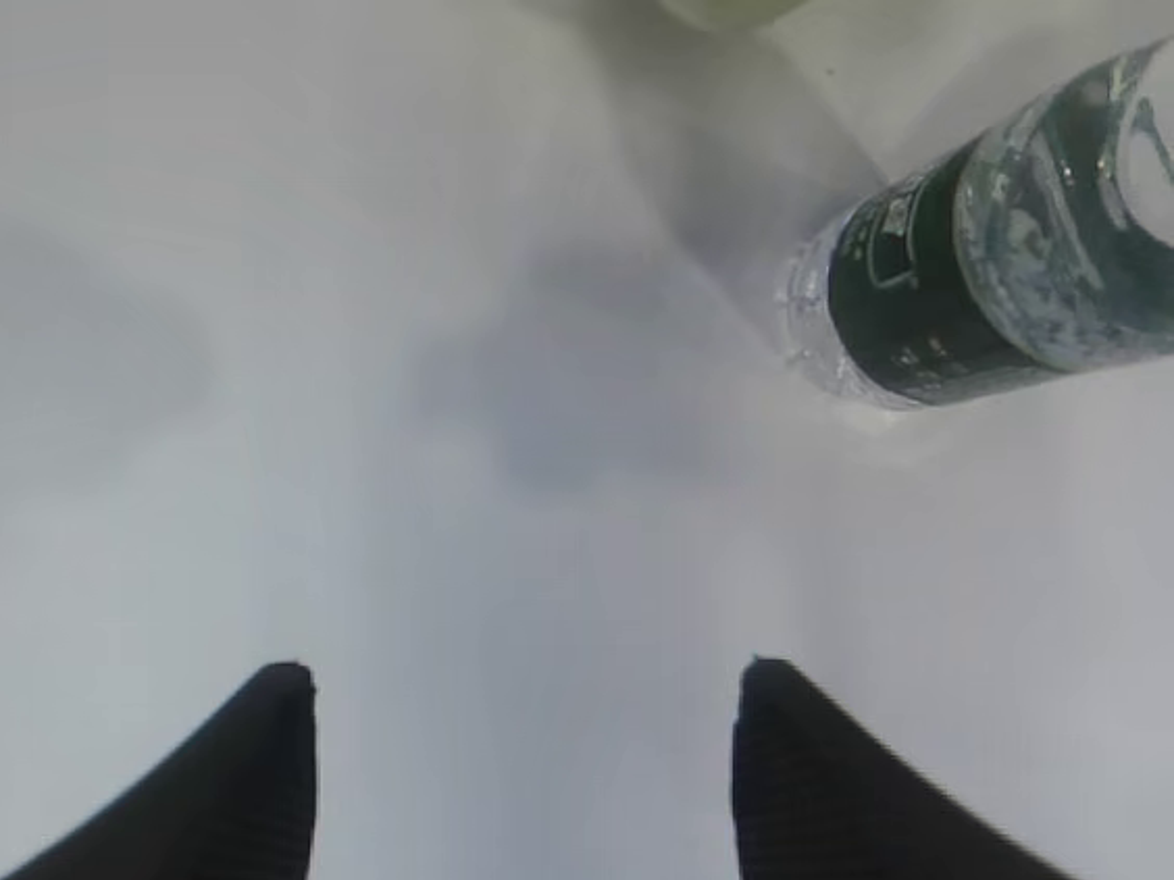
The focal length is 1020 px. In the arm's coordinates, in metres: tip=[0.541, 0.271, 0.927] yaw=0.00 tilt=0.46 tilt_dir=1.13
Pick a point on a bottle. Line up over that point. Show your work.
Bottle: pixel (1014, 265)
Where the gripper would land: (402, 618)
Error right in the picture ≈ 0.102 m
Error up in the picture ≈ 0.074 m
Picture right, in the arm's axes = (cos(yaw), sin(yaw)) = (cos(0.00), sin(0.00)) = (1.000, 0.000)
Picture up, in the arm's axes = (-sin(yaw), cos(yaw)) = (0.000, 1.000)
Move = error right · picture right + error up · picture up = 0.102 · (1.000, 0.000) + 0.074 · (0.000, 1.000) = (0.102, 0.074) m
Goal = tip + move = (0.541, 0.271) + (0.102, 0.074) = (0.643, 0.345) m
Length of the move = √(0.102² + 0.074²) = 0.126 m
Already lined up (within 0.02 m)? 0.126 ≥ 0.02, so no
